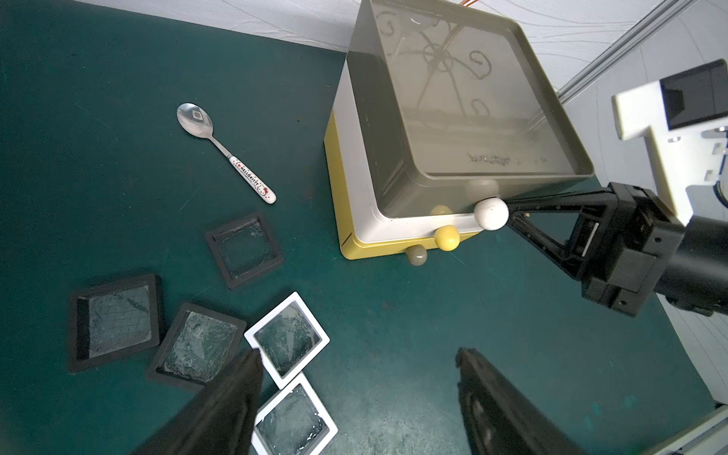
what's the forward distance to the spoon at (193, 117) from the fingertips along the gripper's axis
30.2 cm.
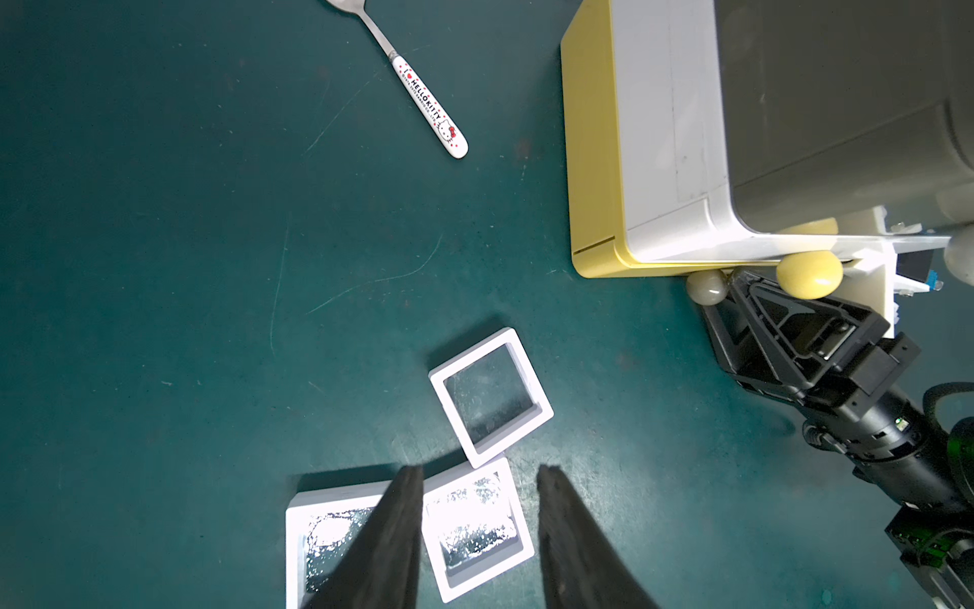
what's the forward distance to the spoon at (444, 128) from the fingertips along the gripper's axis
21.8 cm.
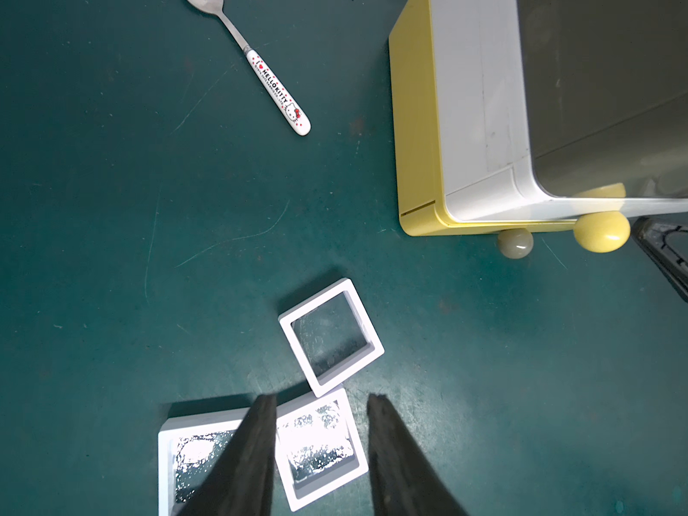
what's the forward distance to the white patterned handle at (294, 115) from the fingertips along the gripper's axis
21.6 cm.
